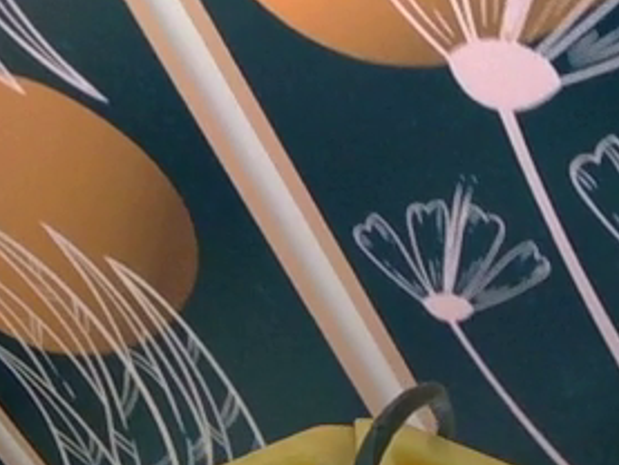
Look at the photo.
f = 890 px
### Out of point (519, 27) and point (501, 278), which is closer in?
Closer: point (519, 27)

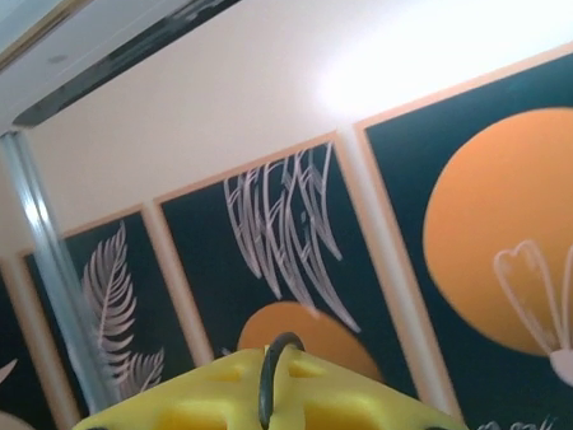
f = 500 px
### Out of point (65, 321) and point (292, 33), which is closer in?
Closer: point (292, 33)

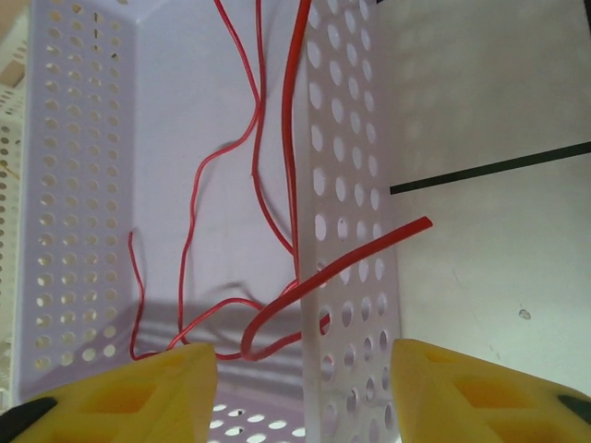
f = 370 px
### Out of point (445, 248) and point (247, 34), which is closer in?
Closer: point (445, 248)

